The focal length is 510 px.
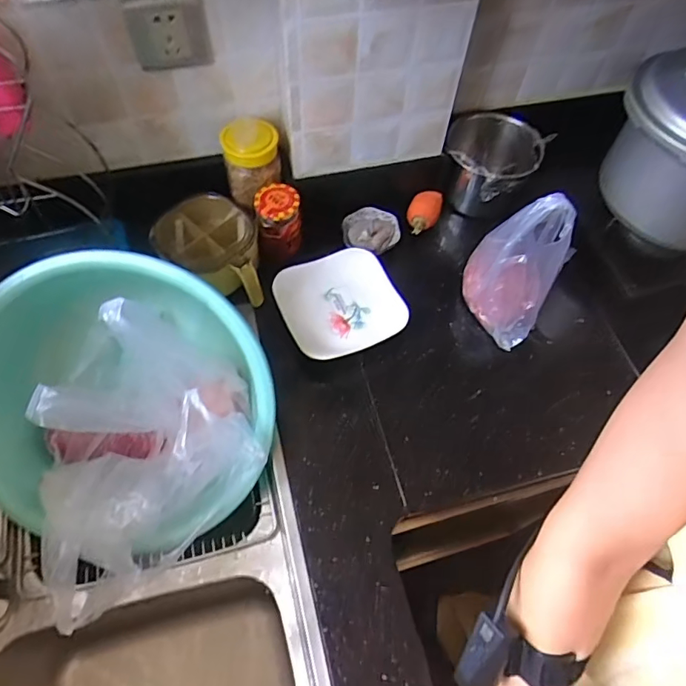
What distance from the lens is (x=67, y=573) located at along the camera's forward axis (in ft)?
1.908

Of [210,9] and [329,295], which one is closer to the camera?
[210,9]

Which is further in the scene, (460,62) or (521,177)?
(521,177)

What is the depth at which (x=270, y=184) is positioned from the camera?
759 mm

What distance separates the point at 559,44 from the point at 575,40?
3.3cm

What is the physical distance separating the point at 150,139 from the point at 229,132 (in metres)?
0.122

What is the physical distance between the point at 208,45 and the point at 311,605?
0.695 m

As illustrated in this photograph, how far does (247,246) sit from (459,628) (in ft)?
3.447

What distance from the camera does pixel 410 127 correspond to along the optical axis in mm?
772

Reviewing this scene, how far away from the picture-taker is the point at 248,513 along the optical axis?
673 millimetres

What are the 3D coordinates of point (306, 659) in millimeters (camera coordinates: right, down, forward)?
(-42, 361, 582)

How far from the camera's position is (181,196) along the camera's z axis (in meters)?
0.793

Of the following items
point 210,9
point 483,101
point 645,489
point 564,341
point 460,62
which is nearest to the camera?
point 645,489

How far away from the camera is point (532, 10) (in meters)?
0.710

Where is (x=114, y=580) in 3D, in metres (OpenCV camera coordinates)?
(-0.273, 0.283, 0.610)

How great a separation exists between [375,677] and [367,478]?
0.216 m

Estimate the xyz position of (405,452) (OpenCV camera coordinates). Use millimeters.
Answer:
(83, 146, 681)

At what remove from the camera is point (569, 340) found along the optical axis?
78.1cm

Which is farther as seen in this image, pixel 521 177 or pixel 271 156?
pixel 521 177

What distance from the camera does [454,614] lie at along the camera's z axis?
1.243 meters

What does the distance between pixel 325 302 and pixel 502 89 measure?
18.42 inches

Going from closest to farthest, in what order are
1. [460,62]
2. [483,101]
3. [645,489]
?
[645,489], [460,62], [483,101]

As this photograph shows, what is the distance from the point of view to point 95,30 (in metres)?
0.613
